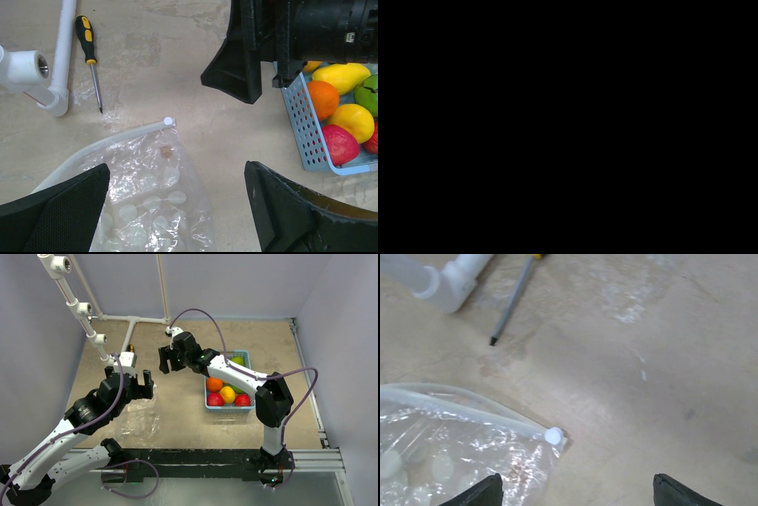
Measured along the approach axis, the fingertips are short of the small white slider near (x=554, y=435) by 4.5 inches.
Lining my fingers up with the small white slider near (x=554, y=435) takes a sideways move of 0.9 inches left.
